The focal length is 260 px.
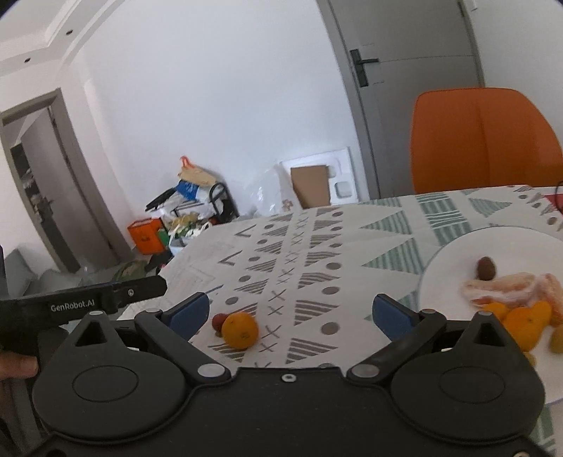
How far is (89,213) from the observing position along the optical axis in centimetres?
216.8

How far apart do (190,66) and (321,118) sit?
1002 mm

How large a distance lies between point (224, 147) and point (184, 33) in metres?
0.941

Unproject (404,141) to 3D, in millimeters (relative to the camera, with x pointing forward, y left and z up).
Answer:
(1416, -698, 552)

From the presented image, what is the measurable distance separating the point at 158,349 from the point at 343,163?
1636mm

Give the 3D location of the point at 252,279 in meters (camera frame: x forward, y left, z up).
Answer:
(0.354, 0.051, -0.064)

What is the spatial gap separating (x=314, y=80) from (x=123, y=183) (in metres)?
2.021

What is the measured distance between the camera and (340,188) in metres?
1.672

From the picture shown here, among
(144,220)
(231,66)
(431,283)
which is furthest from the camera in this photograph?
(144,220)

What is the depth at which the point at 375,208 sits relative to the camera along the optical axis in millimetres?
420

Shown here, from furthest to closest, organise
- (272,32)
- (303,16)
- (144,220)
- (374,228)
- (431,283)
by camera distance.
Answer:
(144,220) → (272,32) → (303,16) → (374,228) → (431,283)

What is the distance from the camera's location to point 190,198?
69.59 inches

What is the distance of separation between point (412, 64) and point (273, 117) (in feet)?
3.044

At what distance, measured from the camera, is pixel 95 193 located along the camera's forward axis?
209.3 cm

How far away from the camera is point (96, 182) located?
206.0cm

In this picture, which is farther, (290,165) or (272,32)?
(290,165)

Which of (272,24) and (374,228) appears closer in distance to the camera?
(374,228)

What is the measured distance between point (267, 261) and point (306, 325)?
0.472 feet

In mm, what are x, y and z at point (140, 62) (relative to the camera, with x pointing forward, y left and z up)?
(1506, 1179, 1351)

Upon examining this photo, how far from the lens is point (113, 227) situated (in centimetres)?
228.9

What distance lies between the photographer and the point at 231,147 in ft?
5.753

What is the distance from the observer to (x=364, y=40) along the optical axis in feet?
3.785
